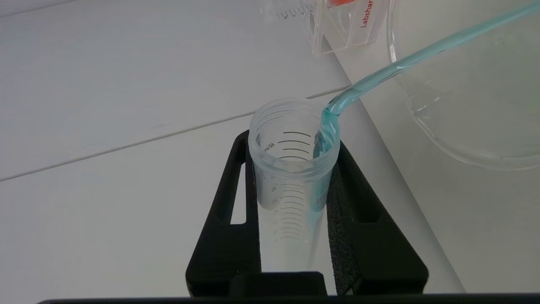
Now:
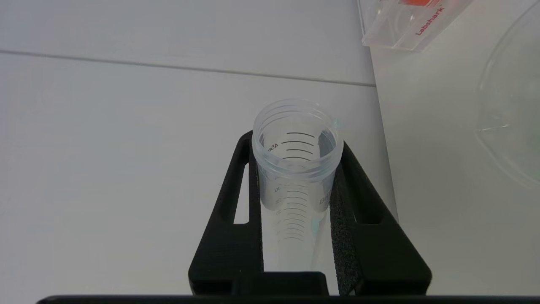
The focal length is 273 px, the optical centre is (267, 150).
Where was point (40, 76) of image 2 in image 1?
[46, 188]
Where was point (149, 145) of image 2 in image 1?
[153, 219]
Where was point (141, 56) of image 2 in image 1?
[127, 139]
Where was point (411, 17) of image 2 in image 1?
[349, 14]
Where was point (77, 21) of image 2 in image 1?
[67, 128]
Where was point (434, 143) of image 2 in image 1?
[425, 124]
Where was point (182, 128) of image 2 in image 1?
[179, 193]
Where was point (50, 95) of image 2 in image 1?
[58, 202]
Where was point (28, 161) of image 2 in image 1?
[50, 271]
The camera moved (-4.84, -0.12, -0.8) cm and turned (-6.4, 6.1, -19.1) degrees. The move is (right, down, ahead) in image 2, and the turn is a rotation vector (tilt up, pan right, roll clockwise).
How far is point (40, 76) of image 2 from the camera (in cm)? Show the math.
Match in image 1: (46, 188)
Lens distortion: small
Corrected for the turn = (46, 188) rotated by (6.4, -6.1, 19.1) degrees = (-3, 73)
Disparity in x = -3 − 40 = -43 px
Pixels from centre = -3 − 267 = -270 px
Depth = (focal length × move right − pixels from centre × move ahead) / disparity = (273 × (-4.84) − (-270) × (-0.8)) / (-43) = (-1321.32 − 216) / (-43) = -1537.32 / (-43) = 35.8 cm
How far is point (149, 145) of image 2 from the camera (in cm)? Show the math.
Match in image 1: (153, 219)
Lens distortion: small
Corrected for the turn = (153, 219) rotated by (6.4, -6.1, 19.1) degrees = (107, 143)
Disparity in x = 107 − 149 = -42 px
Pixels from centre = 107 − 267 = -160 px
Depth = (focal length × move right − pixels from centre × move ahead) / disparity = (273 × (-4.84) − (-160) × (-0.8)) / (-42) = (-1321.32 − 128) / (-42) = -1449.32 / (-42) = 34.5 cm
